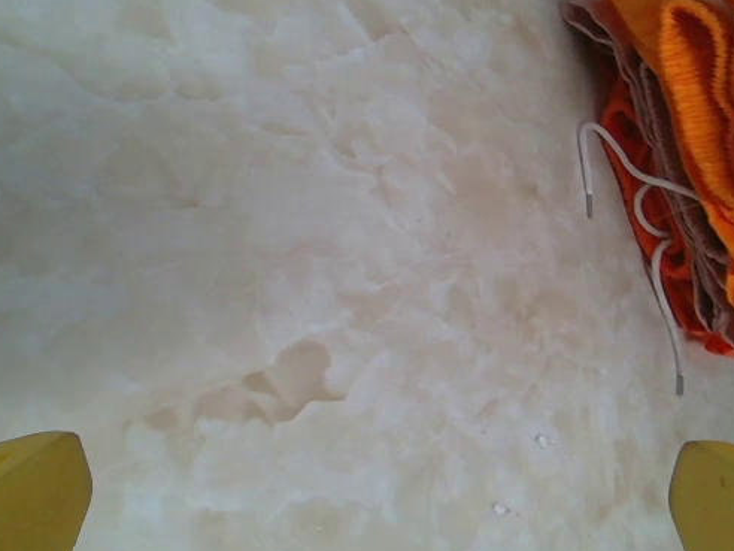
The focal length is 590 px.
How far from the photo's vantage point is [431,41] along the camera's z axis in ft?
1.108

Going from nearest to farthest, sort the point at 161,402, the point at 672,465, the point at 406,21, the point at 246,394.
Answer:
the point at 161,402 < the point at 246,394 < the point at 406,21 < the point at 672,465

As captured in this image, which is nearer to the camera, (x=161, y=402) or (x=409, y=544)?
(x=161, y=402)

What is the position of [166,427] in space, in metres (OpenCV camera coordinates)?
(-0.064, 0.049, 0.190)

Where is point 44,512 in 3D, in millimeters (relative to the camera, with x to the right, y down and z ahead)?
(-46, 34, 86)

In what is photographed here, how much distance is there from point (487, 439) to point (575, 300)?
12.9cm

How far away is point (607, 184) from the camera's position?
445 millimetres

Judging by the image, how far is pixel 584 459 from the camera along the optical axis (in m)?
0.337

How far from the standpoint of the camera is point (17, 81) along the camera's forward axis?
7.23 inches

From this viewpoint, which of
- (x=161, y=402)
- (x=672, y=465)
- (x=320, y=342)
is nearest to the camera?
(x=161, y=402)

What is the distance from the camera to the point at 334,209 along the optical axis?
258 mm

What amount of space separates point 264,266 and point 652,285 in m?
0.346

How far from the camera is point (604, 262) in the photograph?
0.412m

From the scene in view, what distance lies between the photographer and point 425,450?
10.24 inches

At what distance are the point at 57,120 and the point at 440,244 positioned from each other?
180 mm

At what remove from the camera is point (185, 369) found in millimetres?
199

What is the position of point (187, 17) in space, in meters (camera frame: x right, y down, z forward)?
(-0.072, -0.103, 0.231)

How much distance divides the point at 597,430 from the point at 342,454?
0.635ft

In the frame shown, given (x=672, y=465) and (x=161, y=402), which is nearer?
(x=161, y=402)

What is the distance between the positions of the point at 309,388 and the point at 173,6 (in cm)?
15.9

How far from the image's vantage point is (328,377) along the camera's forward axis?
235mm

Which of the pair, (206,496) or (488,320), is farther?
(488,320)

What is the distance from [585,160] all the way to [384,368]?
0.869 feet
